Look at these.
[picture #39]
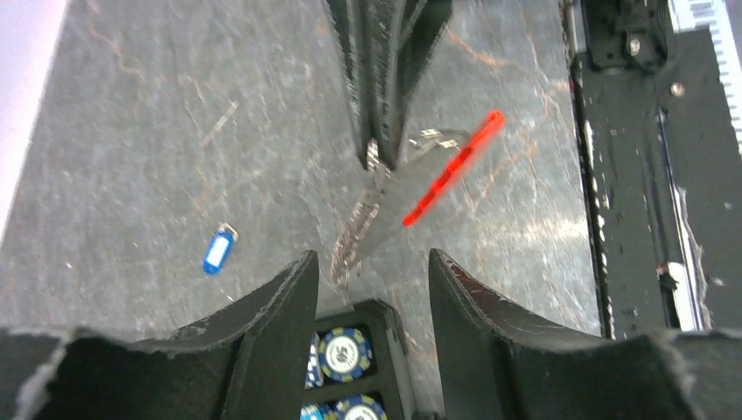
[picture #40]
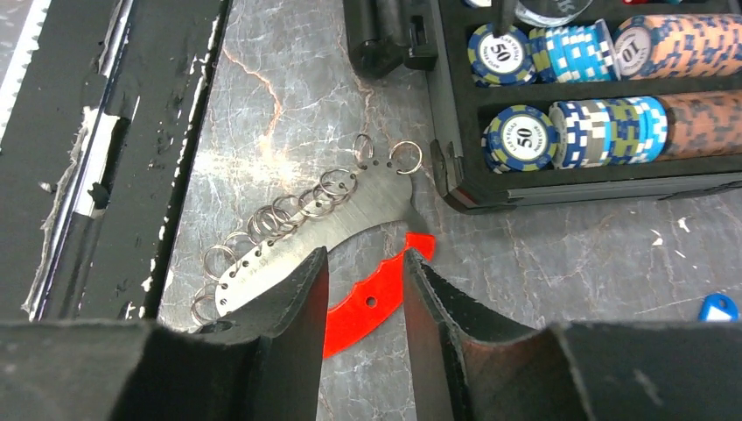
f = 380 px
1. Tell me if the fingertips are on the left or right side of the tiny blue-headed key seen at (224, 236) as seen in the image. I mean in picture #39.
right
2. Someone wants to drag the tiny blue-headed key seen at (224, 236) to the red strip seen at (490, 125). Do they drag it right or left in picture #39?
right
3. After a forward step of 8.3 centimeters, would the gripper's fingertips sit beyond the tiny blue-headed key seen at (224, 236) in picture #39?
no
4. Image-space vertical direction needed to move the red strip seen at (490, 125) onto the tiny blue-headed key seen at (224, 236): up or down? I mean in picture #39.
down
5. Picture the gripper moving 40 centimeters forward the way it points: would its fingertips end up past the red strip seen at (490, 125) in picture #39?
yes
